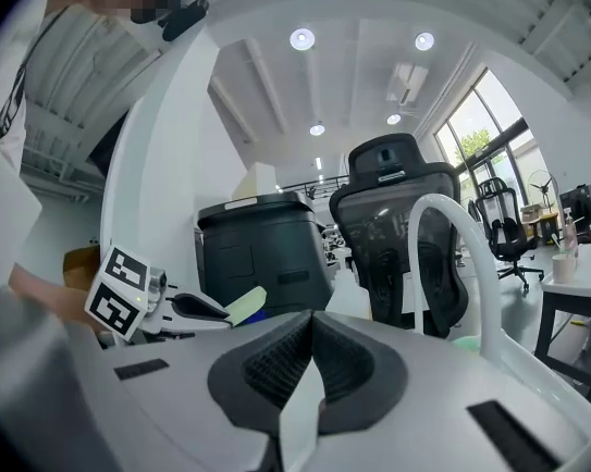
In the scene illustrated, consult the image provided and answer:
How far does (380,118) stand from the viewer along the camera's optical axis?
4945 millimetres

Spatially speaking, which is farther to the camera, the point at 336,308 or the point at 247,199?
the point at 247,199

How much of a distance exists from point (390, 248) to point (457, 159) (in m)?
6.630

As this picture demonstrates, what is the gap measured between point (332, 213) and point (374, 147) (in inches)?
12.42

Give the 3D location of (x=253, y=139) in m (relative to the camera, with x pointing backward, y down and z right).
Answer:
(-6.116, -3.927, -1.807)

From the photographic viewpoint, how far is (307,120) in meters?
5.276

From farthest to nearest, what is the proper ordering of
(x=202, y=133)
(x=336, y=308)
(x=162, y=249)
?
(x=202, y=133), (x=162, y=249), (x=336, y=308)

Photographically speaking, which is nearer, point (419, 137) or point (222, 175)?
point (222, 175)

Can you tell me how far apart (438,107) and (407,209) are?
6523mm

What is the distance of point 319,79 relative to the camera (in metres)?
3.777

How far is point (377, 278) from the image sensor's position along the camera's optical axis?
25.99 inches

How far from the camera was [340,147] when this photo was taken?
600.3 centimetres

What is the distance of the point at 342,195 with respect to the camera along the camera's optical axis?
62.6cm

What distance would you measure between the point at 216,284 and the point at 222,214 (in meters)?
0.299

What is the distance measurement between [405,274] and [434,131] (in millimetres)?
7543

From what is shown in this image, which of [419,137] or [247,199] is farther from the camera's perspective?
[419,137]

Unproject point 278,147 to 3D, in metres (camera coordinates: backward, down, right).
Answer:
(-6.235, -3.617, -0.763)

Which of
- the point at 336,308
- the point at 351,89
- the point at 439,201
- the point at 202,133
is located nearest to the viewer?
the point at 439,201

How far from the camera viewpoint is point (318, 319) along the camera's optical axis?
0.320 ft

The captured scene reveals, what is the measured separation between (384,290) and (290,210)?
53.9cm

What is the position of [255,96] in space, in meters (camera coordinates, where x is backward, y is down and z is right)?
(-4.285, -4.470, -1.397)

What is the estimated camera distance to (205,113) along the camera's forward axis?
212.7 cm

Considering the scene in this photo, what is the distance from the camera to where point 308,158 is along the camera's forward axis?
247.16 inches
